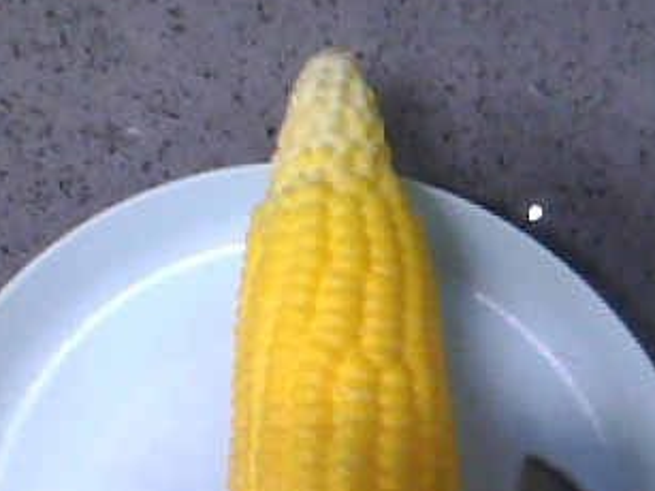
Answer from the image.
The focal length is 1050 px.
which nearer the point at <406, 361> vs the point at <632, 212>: the point at <406, 361>
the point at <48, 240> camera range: 270 millimeters
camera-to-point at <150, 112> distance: 274 millimeters
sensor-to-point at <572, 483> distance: 230 millimeters
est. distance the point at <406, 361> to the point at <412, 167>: 69 millimeters
